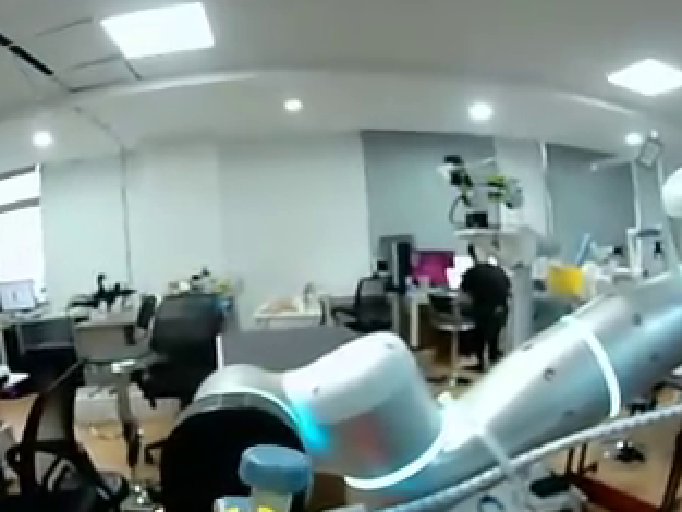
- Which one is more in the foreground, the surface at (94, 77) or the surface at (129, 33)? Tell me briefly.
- The surface at (129, 33).
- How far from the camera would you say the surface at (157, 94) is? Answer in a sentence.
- The depth is 10.8 feet.
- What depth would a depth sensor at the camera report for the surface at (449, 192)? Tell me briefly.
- 17.4 feet or so.
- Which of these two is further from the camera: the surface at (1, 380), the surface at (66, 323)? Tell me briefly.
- The surface at (66, 323).
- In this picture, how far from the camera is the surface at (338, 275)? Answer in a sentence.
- That's 16.4 feet.
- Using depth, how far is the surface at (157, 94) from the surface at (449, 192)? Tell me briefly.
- Around 11.0 feet, point to point.
